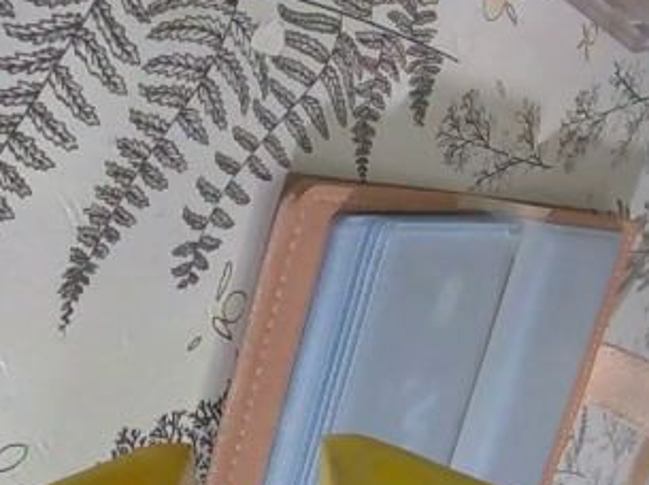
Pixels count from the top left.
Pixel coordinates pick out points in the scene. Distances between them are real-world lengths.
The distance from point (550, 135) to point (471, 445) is 8 centimeters.
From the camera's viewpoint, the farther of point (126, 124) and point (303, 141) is point (303, 141).
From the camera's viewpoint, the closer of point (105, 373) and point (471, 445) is point (105, 373).
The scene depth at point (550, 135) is 22 centimeters.
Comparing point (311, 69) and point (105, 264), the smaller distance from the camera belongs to point (105, 264).
